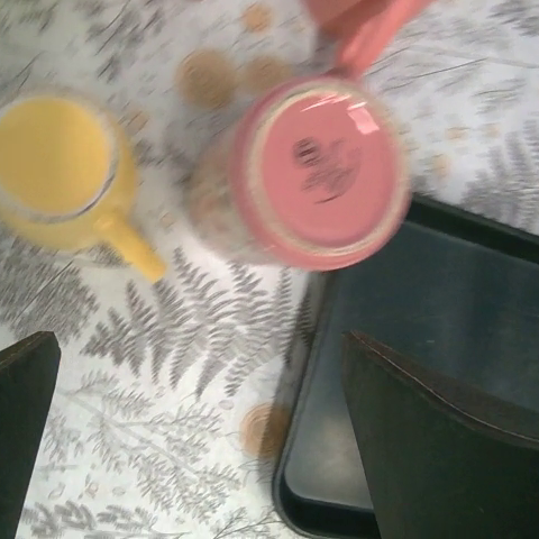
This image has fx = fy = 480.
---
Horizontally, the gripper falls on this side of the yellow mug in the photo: right
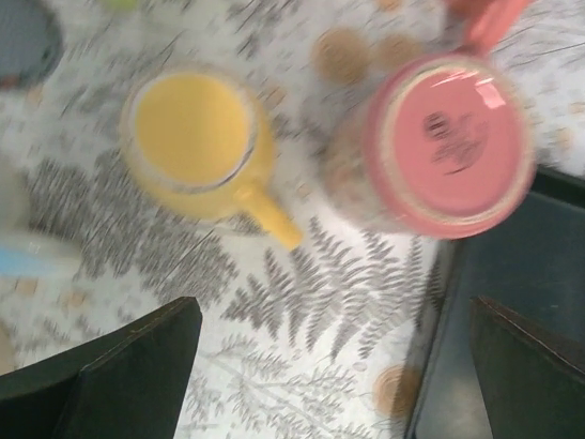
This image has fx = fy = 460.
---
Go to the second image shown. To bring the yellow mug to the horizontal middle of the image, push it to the right.
